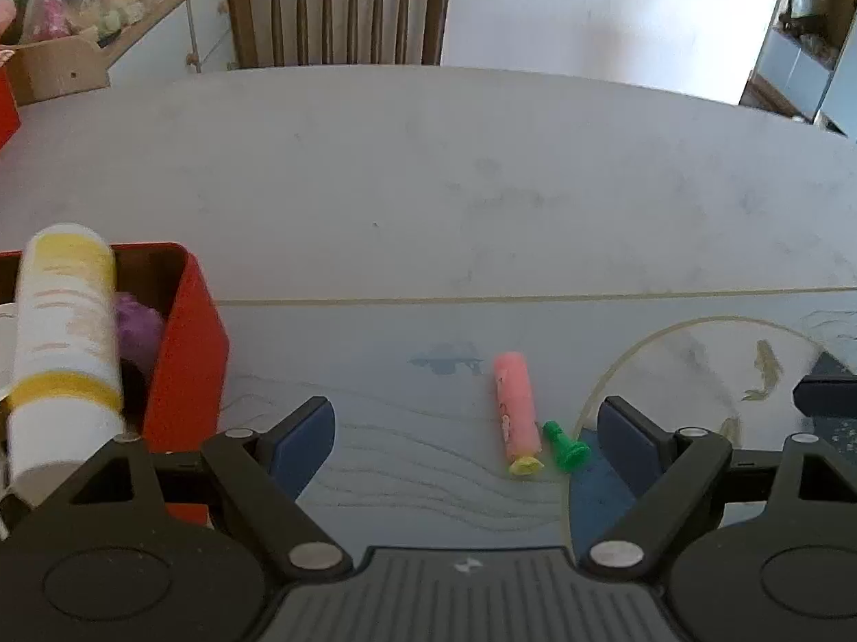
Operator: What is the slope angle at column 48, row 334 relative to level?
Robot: 15°
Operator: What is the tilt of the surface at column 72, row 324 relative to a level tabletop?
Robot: 35°
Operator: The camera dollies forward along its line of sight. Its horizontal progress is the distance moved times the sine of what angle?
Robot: 38°
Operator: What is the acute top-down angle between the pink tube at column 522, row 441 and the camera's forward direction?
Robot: 3°
